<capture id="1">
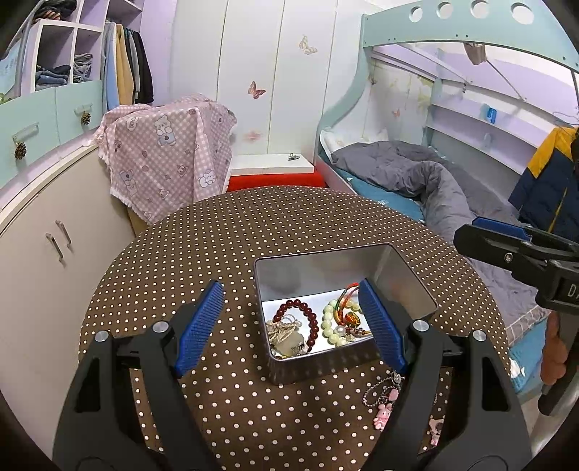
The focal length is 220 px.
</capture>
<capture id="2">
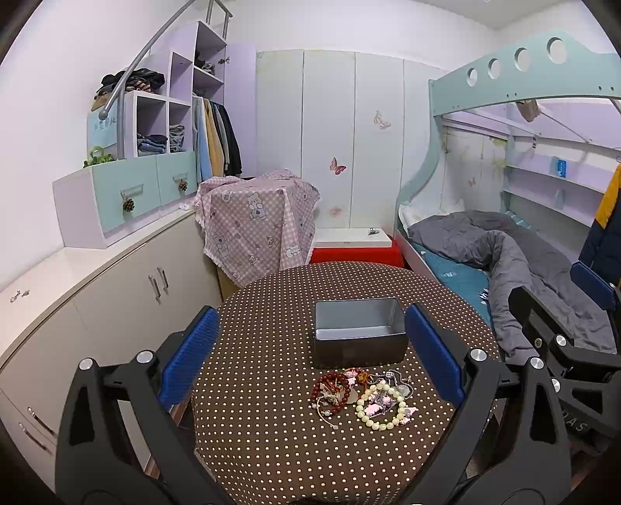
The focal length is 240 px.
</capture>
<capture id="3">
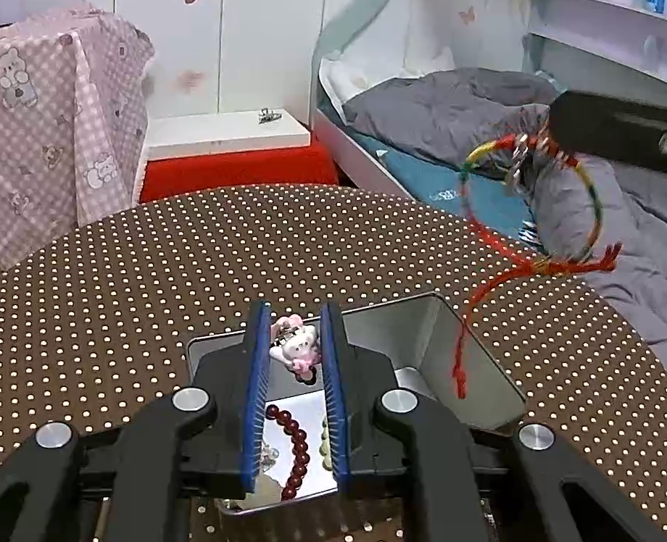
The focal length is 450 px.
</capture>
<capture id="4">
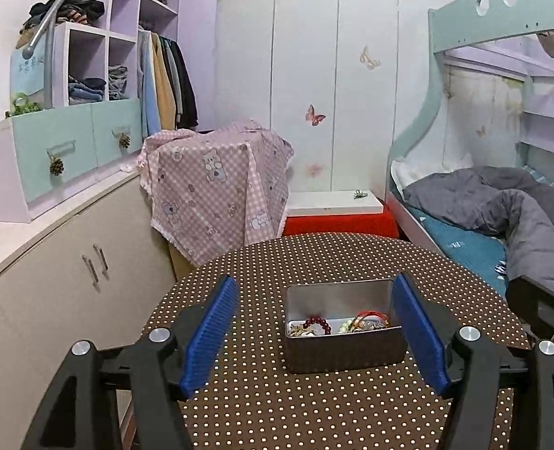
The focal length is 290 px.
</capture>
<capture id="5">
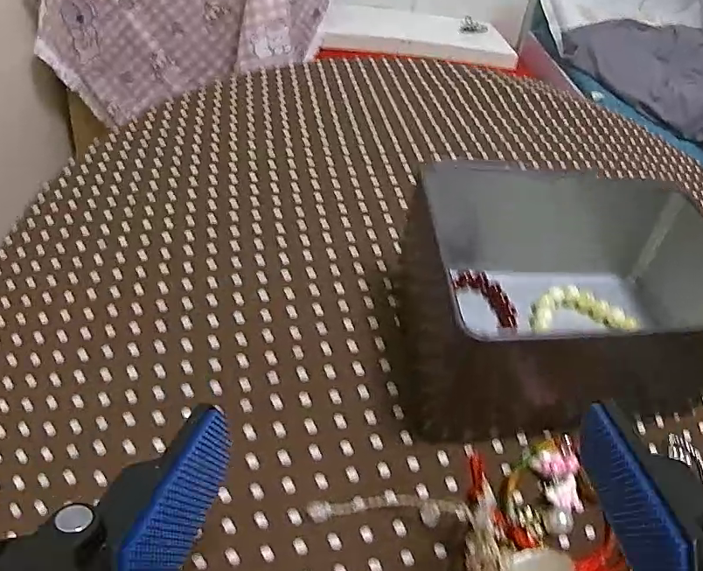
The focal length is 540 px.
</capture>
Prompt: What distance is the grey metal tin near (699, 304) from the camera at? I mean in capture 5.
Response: The camera is 21.9 cm from the grey metal tin near (699, 304).

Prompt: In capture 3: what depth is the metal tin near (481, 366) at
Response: 21.9 cm.

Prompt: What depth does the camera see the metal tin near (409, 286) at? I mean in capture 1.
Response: Roughly 18.5 cm.

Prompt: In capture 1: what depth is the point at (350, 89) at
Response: I'd estimate 142.9 cm.

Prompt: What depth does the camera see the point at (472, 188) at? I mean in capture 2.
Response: Its depth is about 170.1 cm.

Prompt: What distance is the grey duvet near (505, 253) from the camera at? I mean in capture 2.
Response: Somewhere near 82.6 cm.

